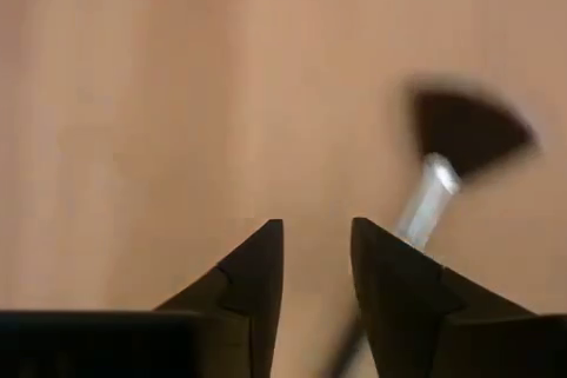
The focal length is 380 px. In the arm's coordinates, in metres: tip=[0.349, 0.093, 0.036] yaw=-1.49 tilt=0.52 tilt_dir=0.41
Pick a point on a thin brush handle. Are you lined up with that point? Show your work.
Thin brush handle: at (440, 181)
Where the gripper would land: (331, 233)
Offset right in the picture ≈ 0.042 m
Offset up in the picture ≈ 0.020 m
Picture right, in the arm's axes = (cos(yaw), sin(yaw)) = (cos(-1.49), sin(-1.49)) = (0.081, -0.997)
Picture up, in the arm's axes = (-sin(yaw), cos(yaw)) = (0.997, 0.081)
Move = offset right × picture right + offset up × picture up = 0.042 × (0.081, -0.997) + 0.020 × (0.997, 0.081) = (0.023, -0.040) m
New position = tip + move = (0.349, 0.093) + (0.023, -0.040) = (0.372, 0.053) m
Distance to move = √(0.023² + (-0.040)²) = 0.046 m
Lined up (within 0.02 m)? 0.046 ≥ 0.02, so no
